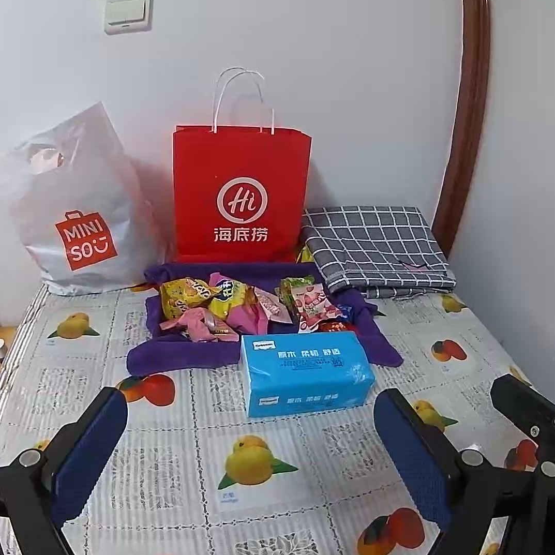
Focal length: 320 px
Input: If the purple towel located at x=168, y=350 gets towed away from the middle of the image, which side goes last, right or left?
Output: right
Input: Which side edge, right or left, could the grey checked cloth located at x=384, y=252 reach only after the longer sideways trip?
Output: left
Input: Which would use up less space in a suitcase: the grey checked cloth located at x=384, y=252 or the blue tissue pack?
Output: the blue tissue pack
